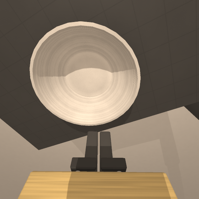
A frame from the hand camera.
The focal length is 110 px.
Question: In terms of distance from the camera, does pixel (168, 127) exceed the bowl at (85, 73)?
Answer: yes

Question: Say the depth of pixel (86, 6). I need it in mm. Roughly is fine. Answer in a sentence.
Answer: It's about 120mm away.

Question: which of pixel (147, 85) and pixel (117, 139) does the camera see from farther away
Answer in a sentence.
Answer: It's pixel (117, 139).

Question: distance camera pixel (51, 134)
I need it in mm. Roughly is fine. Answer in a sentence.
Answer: I'd say 231mm.

